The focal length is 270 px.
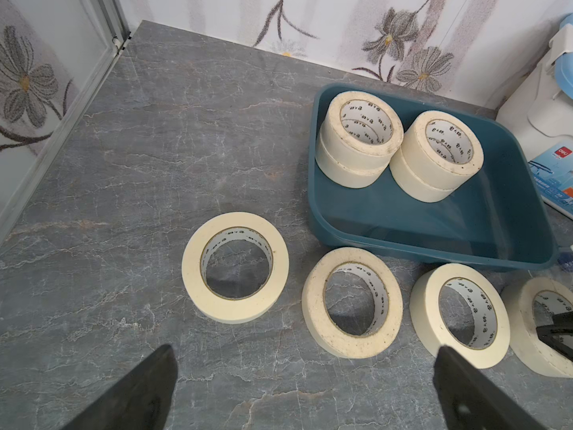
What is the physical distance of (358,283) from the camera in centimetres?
35.0

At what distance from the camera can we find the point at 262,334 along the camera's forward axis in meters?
0.308

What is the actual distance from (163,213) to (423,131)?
37.7 cm

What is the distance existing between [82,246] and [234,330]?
198mm

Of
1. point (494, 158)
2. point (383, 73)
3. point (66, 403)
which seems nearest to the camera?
point (66, 403)

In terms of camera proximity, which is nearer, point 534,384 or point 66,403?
point 66,403

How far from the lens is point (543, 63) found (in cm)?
43.7

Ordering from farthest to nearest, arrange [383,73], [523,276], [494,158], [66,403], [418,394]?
[383,73]
[494,158]
[523,276]
[418,394]
[66,403]

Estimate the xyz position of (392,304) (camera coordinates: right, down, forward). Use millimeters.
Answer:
(126, 98, 307)

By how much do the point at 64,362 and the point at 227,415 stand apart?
16.6cm

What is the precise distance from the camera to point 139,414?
8.5cm

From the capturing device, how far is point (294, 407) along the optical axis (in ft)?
0.927

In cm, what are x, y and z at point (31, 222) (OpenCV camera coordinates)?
(-29.2, 0.8, 32.4)

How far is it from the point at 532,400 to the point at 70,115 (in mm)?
757

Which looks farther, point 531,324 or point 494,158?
point 494,158

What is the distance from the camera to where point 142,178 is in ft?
1.205

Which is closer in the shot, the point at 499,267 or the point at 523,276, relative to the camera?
the point at 499,267

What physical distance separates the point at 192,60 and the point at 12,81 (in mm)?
241

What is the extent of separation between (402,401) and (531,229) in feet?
0.985

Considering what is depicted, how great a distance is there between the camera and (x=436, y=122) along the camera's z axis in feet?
1.302

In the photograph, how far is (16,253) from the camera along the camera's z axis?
1.012ft

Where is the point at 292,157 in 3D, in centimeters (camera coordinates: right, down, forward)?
(1.1, -8.6, 42.1)

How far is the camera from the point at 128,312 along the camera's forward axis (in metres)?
0.299
